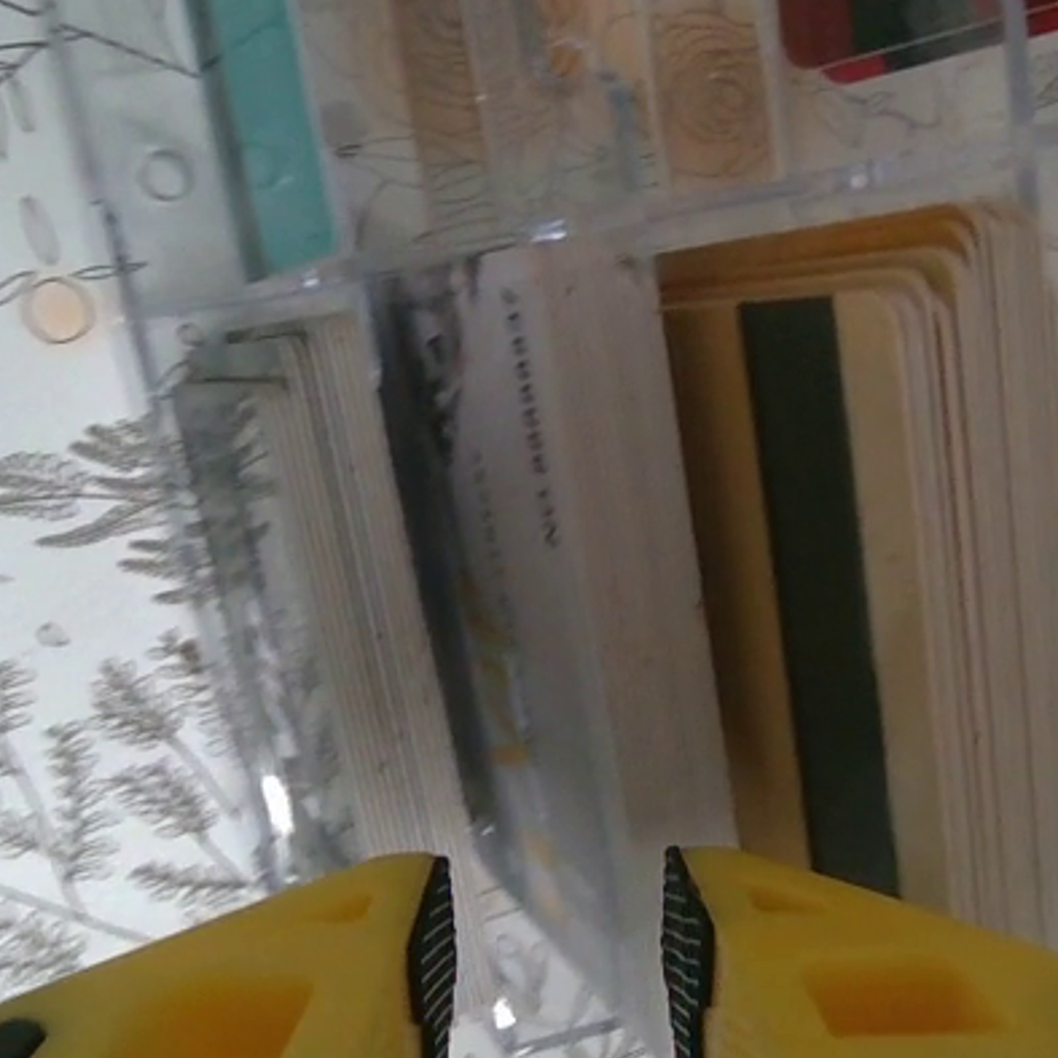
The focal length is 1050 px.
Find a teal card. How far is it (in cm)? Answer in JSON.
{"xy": [240, 44], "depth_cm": 15.3}
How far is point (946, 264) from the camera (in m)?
0.080
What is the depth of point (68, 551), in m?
0.158
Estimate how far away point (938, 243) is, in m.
0.081
